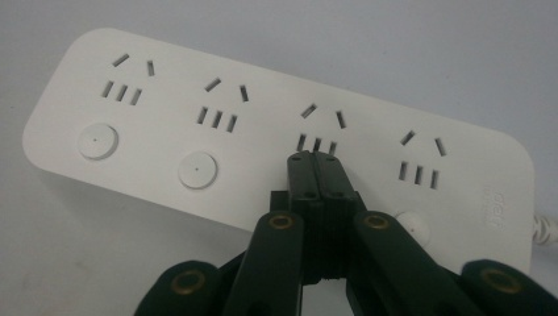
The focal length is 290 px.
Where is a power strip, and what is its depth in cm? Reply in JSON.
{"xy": [167, 123], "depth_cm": 11.6}
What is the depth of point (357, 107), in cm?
11.9
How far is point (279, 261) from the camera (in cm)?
5.8
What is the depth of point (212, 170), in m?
0.109
